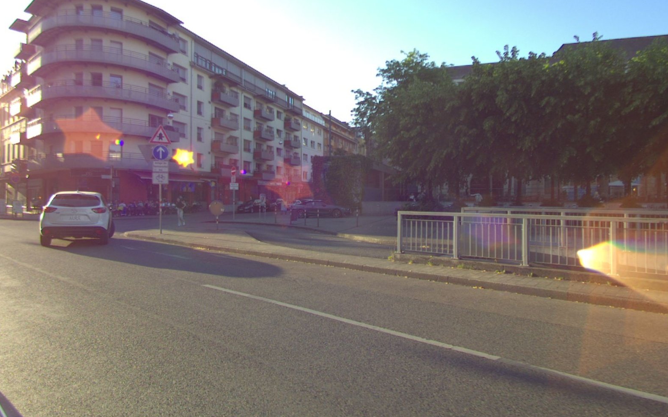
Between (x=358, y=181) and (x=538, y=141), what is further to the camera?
(x=358, y=181)

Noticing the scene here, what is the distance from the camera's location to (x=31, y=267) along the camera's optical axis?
899cm

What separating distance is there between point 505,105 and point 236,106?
129ft

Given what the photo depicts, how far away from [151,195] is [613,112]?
144 ft

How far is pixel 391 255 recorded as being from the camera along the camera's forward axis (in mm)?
11432

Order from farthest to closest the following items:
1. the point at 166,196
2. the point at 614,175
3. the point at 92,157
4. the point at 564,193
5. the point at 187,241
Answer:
the point at 564,193 > the point at 166,196 > the point at 92,157 > the point at 614,175 > the point at 187,241

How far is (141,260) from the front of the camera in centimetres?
1038

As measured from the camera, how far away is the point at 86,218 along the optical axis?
1290cm

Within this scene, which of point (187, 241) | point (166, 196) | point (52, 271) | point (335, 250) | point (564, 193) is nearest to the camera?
point (52, 271)

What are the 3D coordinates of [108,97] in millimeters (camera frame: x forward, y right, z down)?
(34664, -18569, -8907)

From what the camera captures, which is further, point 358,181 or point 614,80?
point 358,181

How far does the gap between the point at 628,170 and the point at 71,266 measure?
19194 millimetres

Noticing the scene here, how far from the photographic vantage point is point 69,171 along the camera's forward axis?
118 ft

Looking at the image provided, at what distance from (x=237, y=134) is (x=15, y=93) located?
2437cm

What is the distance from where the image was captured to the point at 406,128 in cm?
1997

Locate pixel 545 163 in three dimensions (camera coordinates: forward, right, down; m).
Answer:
(18.00, 8.98, -1.86)

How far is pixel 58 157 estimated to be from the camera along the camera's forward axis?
113 feet

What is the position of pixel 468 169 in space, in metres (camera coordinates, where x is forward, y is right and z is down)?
(18.68, 5.92, -1.68)

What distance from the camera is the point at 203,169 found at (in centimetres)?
4702

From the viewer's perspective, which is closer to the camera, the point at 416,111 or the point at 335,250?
the point at 335,250

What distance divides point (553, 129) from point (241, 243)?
1272 centimetres

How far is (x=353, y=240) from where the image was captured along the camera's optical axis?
52.6 feet

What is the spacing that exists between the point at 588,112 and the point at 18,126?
5355 centimetres
